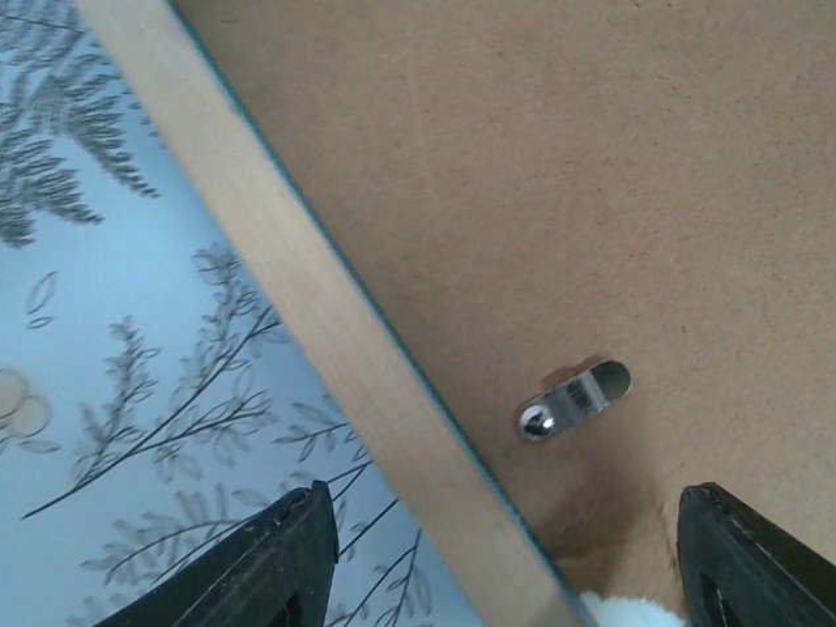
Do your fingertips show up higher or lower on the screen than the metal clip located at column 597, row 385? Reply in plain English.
The fingertips are lower in the image.

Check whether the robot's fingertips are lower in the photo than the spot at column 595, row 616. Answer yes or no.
No.

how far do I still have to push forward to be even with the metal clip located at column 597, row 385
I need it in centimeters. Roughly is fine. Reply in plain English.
Moving straight along its axis, the tool tip reaches the level of the metal clip located at column 597, row 385 after 3 centimetres.

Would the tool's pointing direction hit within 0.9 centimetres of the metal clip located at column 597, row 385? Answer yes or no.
No.

